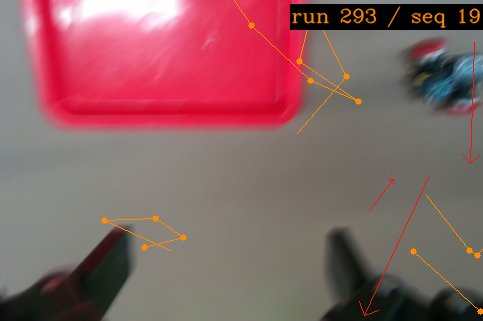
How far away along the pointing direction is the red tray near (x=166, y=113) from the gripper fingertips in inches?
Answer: 11.4 inches.
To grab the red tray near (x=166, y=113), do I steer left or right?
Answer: Left.
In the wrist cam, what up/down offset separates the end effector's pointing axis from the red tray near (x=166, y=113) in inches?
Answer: 2.0 inches up.
